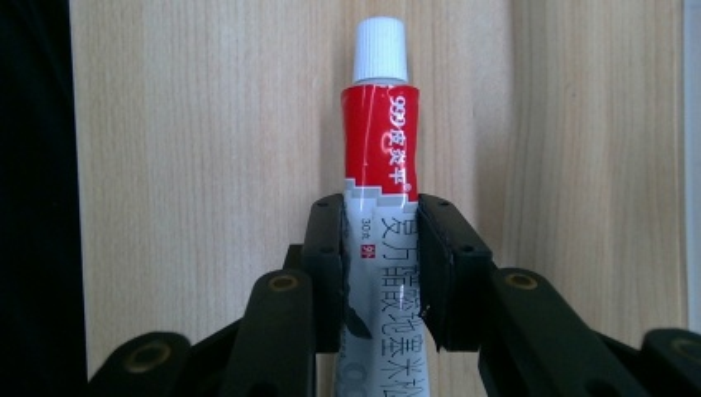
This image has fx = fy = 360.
Depth-wise, the ointment tube at (381, 166) or pixel (265, 311): which comes first? Pixel (265, 311) is closer to the camera.
Estimate the distance between the camera and pixel (440, 23). In centimetres, please. The camera is 11.0 centimetres from pixel (440, 23).
How far does the camera sit from pixel (262, 43) in centimetres? Pixel (262, 43) sits about 11.0 centimetres away.
how far away is the ointment tube at (381, 166) from pixel (185, 33)
In centimetres, please. Roughly 7.6 centimetres.
